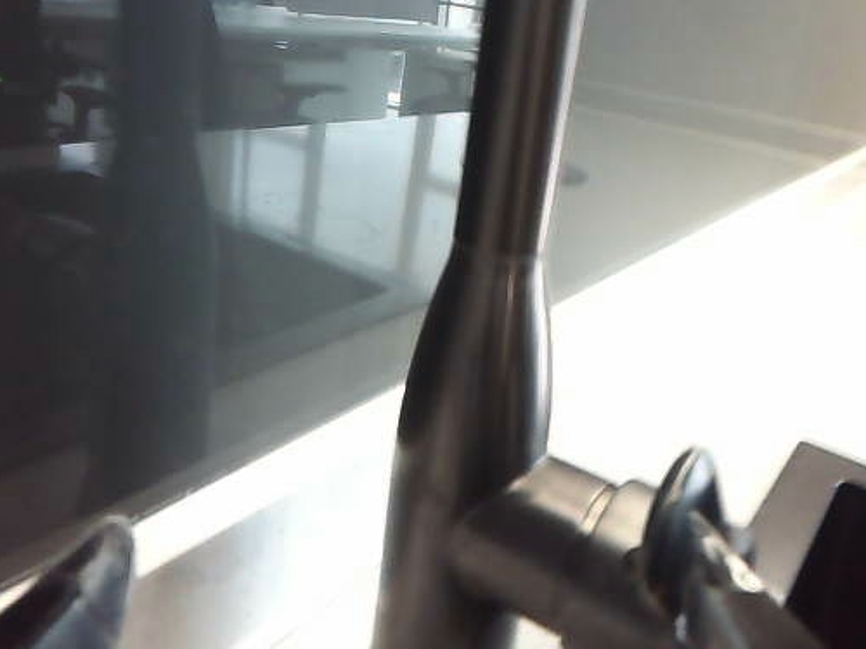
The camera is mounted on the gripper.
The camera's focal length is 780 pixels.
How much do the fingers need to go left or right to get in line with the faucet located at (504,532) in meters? right: 0.015 m
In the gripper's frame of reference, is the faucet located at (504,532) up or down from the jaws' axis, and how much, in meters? down: 0.072 m
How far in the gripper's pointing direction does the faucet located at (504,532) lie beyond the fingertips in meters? 0.064 m
